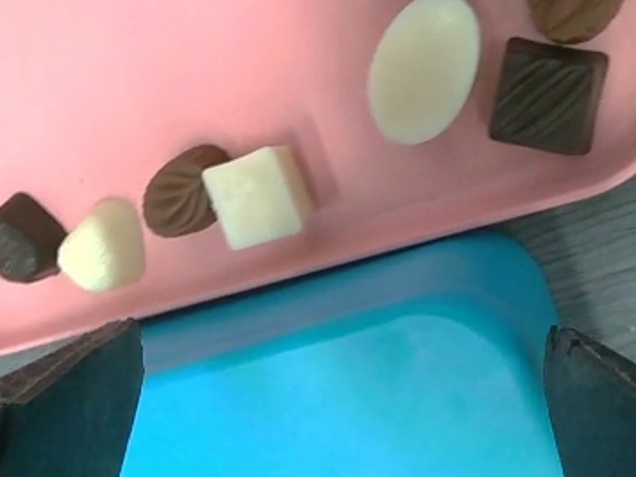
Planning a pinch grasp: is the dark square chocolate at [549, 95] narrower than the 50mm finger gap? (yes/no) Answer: Yes.
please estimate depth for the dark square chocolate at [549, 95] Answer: Roughly 172mm.
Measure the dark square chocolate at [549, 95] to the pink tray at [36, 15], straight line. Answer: Roughly 175mm.
